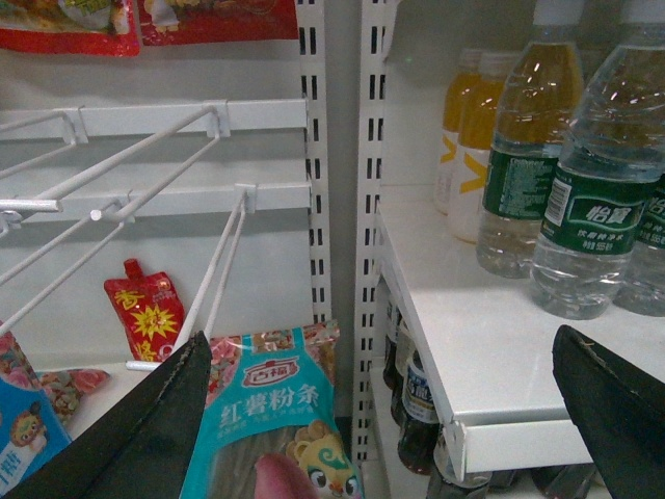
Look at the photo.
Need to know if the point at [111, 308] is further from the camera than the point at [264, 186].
Yes
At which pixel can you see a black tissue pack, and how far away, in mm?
Not in the image
